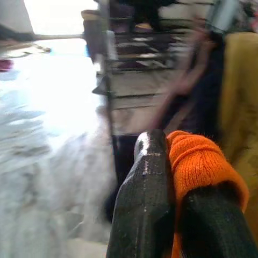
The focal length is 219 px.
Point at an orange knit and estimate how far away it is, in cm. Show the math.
Pixel: (203, 167)
Opposite edges: (173, 178), (235, 172)
Size in the image = sqrt((235 - 173)^2 + (178 - 172)^2) = 62 px
True size ≈ 1.8 cm
Depth = focal length * true size / size in the image = 219 * 1.8 / 62 = 6.4 cm
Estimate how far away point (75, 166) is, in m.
1.034
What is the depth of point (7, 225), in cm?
82.2
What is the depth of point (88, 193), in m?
0.934
